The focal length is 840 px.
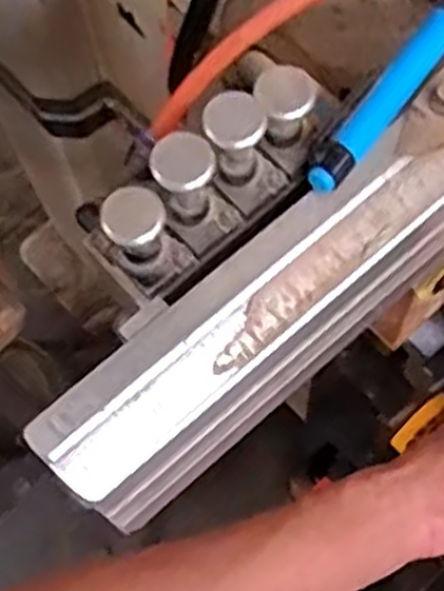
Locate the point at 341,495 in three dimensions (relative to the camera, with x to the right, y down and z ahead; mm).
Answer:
(66, 110, 451)

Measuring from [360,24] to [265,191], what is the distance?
0.133m

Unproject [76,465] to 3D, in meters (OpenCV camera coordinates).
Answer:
(-0.046, 0.054, 0.265)

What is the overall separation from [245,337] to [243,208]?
43mm

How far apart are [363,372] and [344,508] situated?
17.9 cm

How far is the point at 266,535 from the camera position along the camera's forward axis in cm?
43.4

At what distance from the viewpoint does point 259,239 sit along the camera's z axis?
28.5 cm

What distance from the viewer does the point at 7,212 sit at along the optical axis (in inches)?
73.44

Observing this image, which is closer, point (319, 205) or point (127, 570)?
point (319, 205)

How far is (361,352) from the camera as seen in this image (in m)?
0.617

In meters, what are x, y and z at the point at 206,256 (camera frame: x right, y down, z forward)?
(-0.005, -0.012, 0.285)

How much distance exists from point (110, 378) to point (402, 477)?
0.238 m

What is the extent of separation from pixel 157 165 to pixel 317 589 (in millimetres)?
271

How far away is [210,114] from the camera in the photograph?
0.270 metres

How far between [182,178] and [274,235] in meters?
0.042

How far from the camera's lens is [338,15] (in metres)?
0.381

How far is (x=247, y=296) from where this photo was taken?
0.281m

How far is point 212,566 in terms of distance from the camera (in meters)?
0.421

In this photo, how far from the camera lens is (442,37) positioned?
0.305 meters
